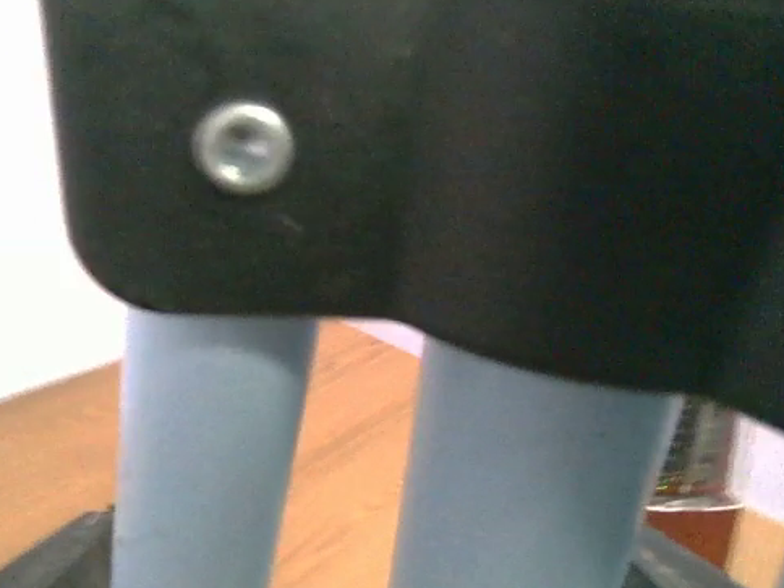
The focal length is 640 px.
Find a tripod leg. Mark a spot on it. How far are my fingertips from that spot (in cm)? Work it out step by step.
Where the fingertips would meet: pixel (347, 548), depth ≈ 9.5 cm
Tripod leg: pixel (533, 468), depth ≈ 5.5 cm
Forward = object depth − fingertip depth = 5.5 − 9.5 = -4.0 cm
Right of the fingertips ≈ 1.6 cm
Down from the fingertips ≈ -2.1 cm
Distance = √(forward² + right² + down²) = √((-4.0)² + 1.6² + (-2.1)²) = 4.8 cm
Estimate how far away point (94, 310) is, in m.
0.607
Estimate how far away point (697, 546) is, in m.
0.406
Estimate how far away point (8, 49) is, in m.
0.472
